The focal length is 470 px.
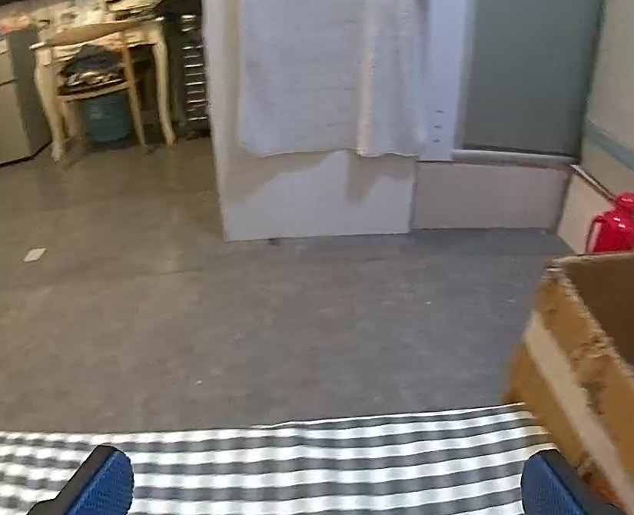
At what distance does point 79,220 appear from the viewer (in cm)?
174.6

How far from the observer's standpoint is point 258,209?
1.484 meters

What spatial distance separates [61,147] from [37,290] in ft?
4.649

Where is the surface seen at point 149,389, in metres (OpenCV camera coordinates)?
(-0.385, 0.293, 1.006)

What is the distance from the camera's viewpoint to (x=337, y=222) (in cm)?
153.6

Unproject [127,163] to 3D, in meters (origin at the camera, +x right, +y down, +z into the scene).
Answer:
(-0.954, -0.495, 2.240)

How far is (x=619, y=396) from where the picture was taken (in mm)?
219

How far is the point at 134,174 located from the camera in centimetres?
210.1

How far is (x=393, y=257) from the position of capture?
57.22 inches

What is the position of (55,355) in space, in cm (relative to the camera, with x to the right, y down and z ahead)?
(-69.0, 23.8, 109.4)

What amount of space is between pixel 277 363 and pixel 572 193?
1.185 m

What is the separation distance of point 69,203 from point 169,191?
47.5 cm

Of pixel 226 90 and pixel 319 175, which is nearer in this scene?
pixel 226 90

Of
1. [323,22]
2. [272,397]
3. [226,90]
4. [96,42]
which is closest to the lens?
[272,397]

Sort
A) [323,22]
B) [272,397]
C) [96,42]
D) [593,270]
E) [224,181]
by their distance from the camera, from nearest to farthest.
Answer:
[593,270] < [272,397] < [323,22] < [224,181] < [96,42]

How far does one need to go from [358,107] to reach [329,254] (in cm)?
45.8

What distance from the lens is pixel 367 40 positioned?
1192 millimetres

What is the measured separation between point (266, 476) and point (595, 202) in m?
1.485

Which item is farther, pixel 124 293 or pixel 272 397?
pixel 124 293

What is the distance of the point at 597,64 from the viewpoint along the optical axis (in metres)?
1.265

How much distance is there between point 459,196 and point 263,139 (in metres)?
0.690

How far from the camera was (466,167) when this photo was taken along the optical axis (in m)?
1.503

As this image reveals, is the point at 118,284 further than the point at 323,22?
Yes
